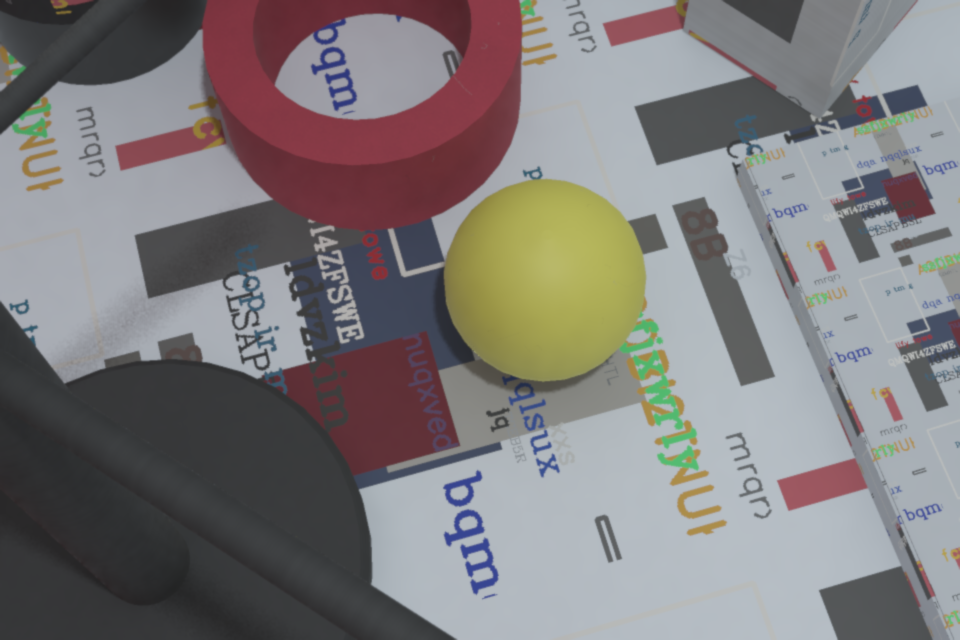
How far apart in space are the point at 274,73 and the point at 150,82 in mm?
48

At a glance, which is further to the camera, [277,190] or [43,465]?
[277,190]

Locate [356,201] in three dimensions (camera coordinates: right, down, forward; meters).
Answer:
(-0.043, -0.041, 0.513)

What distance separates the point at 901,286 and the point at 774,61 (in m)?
0.097

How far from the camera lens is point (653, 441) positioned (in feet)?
1.640

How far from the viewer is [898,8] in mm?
542

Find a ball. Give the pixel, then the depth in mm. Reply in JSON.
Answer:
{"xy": [545, 279], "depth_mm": 454}

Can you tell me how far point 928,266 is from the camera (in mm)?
506

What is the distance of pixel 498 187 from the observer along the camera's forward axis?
539 millimetres

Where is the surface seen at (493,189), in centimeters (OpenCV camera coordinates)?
(0.5, -4.8, 53.9)

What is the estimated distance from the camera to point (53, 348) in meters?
0.517

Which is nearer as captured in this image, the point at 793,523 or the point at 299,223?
the point at 793,523

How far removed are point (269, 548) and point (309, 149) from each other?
247 millimetres

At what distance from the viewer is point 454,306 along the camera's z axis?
475 mm

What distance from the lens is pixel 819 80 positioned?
0.530 m

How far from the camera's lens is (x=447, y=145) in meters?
0.495

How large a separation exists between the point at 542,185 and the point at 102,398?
164mm
